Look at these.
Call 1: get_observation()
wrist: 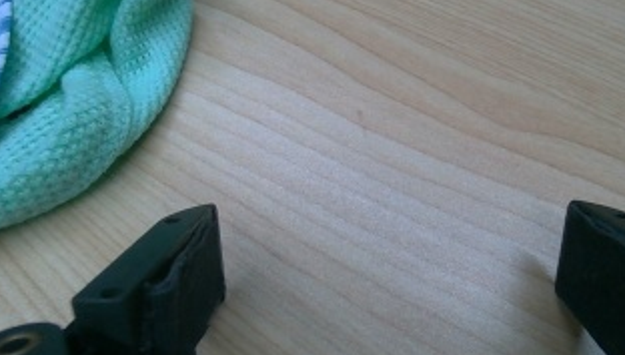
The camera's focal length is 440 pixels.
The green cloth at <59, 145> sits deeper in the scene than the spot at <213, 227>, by 3.1cm.
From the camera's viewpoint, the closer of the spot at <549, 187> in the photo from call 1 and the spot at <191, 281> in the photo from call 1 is the spot at <191, 281> in the photo from call 1.
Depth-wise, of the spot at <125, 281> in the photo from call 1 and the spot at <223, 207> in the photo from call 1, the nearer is the spot at <125, 281> in the photo from call 1.
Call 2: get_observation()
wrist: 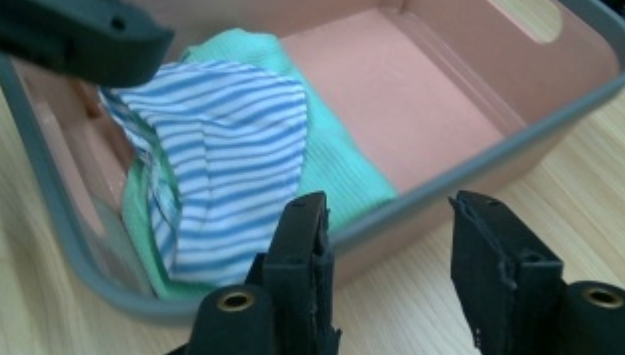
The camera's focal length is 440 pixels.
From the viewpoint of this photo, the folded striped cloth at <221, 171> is 22.5cm away.
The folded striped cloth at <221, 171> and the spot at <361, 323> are 10.4cm apart.
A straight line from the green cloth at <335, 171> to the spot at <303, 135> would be 2.9cm long.
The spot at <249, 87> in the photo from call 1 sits 13.7cm from the camera.
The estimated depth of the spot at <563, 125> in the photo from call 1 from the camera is 11.9cm.
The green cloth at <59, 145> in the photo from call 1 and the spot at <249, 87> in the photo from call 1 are 5.3cm apart.
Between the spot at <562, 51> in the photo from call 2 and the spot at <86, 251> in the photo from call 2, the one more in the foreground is the spot at <86, 251> in the photo from call 2.
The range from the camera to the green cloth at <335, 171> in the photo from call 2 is 22.8cm.
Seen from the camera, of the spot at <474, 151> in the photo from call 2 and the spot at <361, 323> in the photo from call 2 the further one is the spot at <474, 151> in the photo from call 2.
